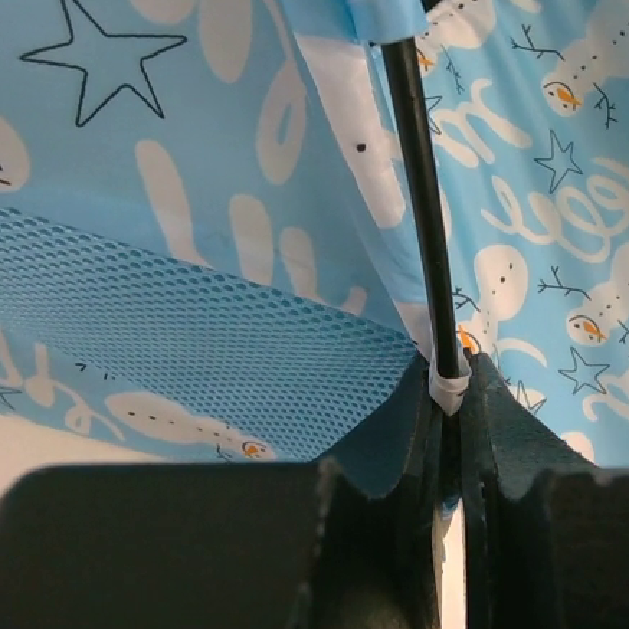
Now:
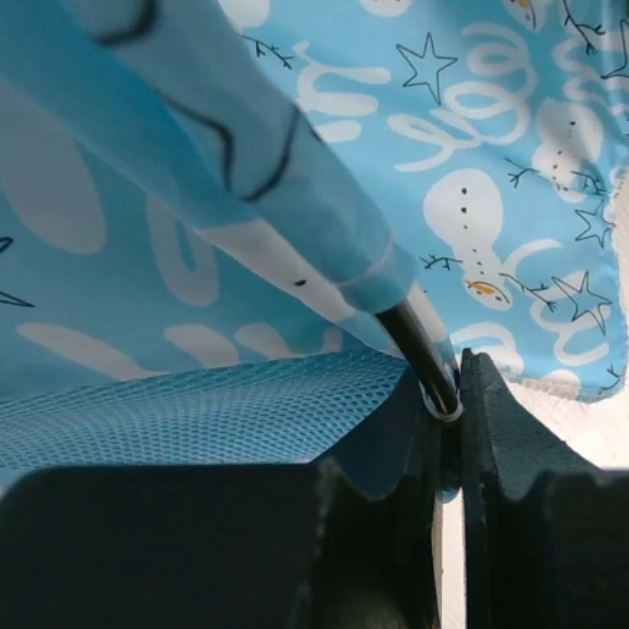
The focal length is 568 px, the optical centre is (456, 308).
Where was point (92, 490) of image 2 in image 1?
on the gripper
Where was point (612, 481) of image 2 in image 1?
on the gripper
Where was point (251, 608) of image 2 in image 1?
on the gripper
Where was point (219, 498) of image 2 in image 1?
on the gripper
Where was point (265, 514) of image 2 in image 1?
on the gripper
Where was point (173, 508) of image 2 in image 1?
on the gripper
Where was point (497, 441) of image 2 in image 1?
on the gripper
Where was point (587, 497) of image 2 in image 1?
on the gripper
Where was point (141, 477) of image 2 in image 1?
on the gripper
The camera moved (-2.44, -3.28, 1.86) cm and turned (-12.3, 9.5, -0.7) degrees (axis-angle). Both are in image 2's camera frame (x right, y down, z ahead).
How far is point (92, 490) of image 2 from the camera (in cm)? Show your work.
Same point in image 1: it moves with the camera, so can't triangulate
Depth by eye ≈ 3.4 cm
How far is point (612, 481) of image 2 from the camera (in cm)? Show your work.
Same point in image 1: it moves with the camera, so can't triangulate
Depth by eye ≈ 3.4 cm
